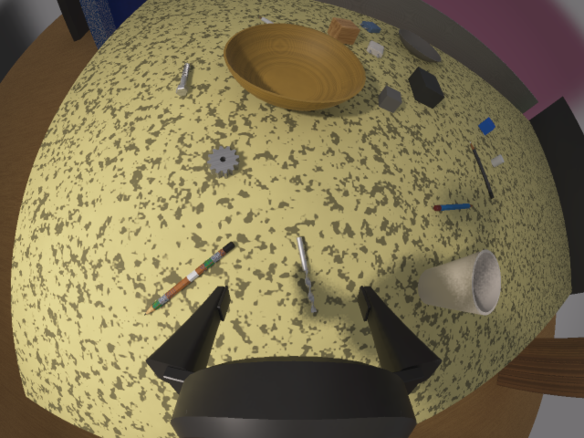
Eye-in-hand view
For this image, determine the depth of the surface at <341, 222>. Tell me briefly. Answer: Looks like 9.8 in.
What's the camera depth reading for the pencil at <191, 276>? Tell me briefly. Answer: The camera is 7.7 in from the pencil at <191, 276>.
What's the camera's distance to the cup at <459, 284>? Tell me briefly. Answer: Estimated at 6.9 in.
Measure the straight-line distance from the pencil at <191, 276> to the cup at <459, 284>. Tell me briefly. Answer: I get 10.3 in.
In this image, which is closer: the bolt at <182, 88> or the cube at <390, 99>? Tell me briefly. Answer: Should be the bolt.
